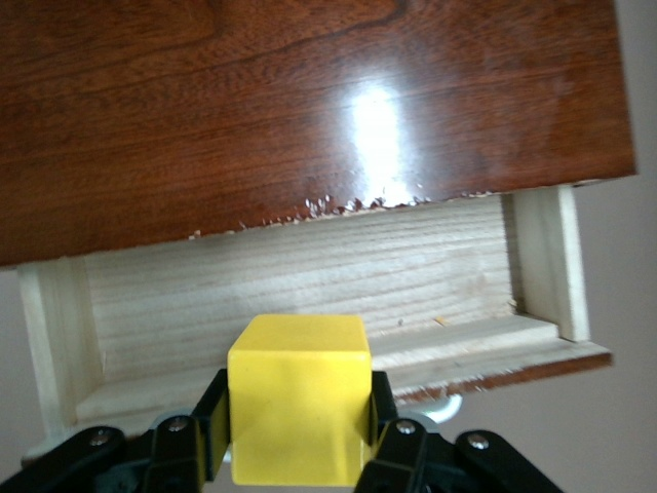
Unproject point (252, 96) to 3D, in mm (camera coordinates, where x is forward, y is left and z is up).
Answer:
(187, 37, 72)

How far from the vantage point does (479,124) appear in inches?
7.89

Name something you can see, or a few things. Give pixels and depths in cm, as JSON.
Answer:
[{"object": "block", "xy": [297, 395], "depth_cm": 13.9}, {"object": "tray", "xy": [308, 271], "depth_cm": 27.9}]

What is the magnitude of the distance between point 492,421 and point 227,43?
429 mm

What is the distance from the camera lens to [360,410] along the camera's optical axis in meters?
0.138

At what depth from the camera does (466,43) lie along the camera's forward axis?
0.199m

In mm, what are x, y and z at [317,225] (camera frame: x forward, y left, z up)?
(278, 9, 16)

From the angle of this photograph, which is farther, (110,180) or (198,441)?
(110,180)

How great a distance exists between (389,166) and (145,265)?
0.581 ft

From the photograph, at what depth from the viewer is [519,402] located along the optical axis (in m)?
0.425

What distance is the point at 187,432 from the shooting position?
0.367 feet

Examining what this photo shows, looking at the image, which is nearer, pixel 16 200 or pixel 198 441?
pixel 198 441

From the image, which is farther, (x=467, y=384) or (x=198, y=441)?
(x=467, y=384)

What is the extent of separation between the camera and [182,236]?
0.604 ft

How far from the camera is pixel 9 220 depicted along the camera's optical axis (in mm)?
176

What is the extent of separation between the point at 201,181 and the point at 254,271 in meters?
0.102

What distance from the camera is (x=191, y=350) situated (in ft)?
0.890

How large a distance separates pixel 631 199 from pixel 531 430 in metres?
0.268
